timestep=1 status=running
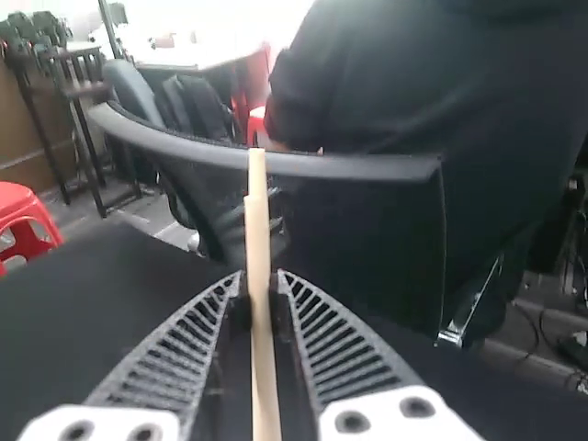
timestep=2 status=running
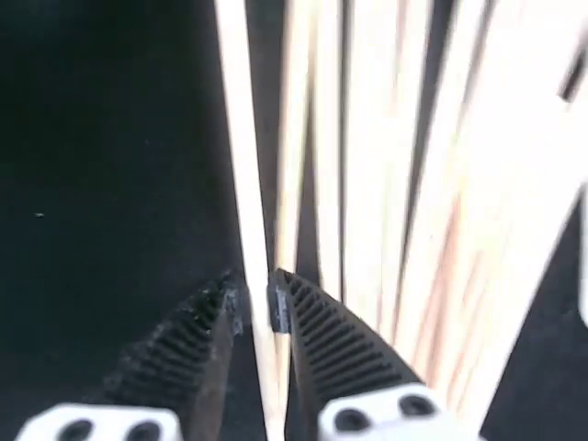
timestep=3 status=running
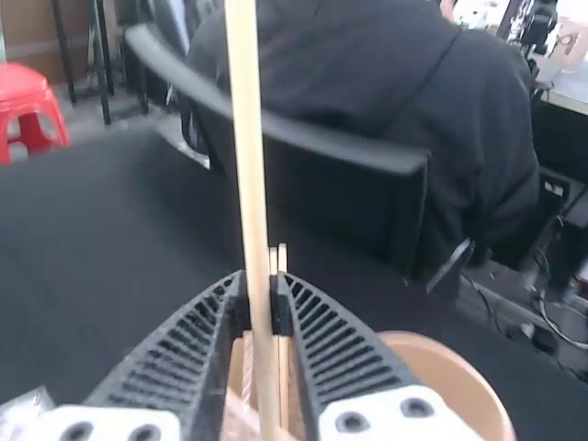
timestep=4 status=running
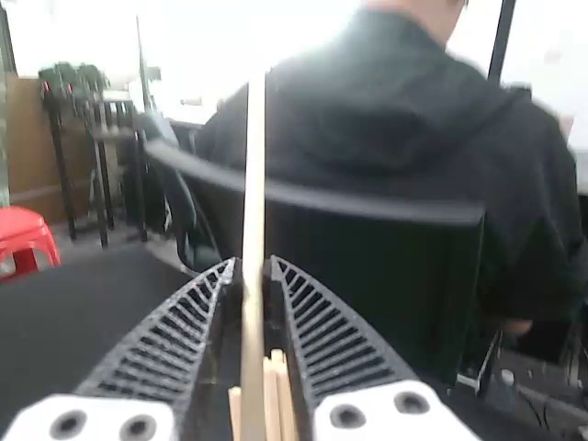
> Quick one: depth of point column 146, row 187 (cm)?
114.7
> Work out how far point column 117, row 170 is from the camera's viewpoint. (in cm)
113.7
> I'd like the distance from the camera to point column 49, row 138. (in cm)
111.9
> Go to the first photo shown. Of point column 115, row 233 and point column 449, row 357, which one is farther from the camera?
point column 115, row 233
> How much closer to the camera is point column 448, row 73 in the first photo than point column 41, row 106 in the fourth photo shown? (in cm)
74.1
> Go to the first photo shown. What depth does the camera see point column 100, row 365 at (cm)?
40.4
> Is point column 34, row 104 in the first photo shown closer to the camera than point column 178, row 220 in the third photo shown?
No.
